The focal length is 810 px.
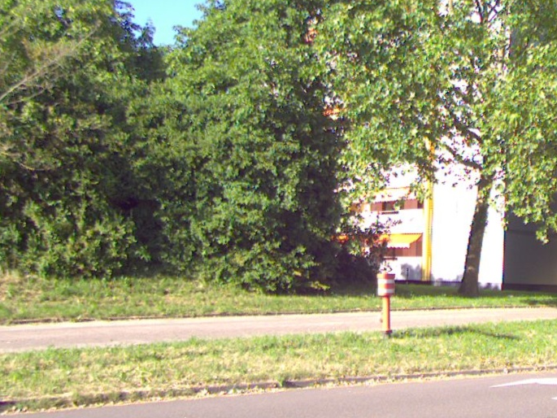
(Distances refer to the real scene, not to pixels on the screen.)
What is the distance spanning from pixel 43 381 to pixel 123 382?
1.00 metres

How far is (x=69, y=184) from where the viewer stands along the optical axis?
21.0 metres

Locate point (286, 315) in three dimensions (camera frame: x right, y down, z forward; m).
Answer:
(0.21, 2.45, 19.22)

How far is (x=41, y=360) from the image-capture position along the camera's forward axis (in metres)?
11.6

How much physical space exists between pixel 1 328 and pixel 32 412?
21.5ft

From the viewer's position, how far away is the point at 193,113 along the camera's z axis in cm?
2347

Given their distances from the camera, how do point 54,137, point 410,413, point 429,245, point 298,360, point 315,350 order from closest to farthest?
point 410,413 → point 298,360 → point 315,350 → point 54,137 → point 429,245

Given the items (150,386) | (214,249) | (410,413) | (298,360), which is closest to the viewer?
(410,413)

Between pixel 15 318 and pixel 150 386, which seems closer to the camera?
pixel 150 386

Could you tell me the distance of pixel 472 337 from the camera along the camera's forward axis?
51.0 feet

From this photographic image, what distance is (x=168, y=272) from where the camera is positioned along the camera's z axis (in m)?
21.4

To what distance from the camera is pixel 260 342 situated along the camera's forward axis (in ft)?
44.9

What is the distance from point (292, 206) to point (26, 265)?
735 centimetres

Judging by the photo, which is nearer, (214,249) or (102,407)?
(102,407)

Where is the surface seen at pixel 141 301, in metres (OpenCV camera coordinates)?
(-3.19, 2.10, 19.08)

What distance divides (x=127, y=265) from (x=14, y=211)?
300cm

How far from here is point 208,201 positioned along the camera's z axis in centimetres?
2249

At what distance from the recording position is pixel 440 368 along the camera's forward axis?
13166 mm

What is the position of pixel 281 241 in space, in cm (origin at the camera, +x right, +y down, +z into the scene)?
(12, 88, 2280)

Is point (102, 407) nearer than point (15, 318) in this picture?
Yes

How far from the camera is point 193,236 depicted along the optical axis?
72.3ft

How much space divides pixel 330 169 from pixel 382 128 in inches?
125

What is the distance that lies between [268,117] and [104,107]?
4714mm
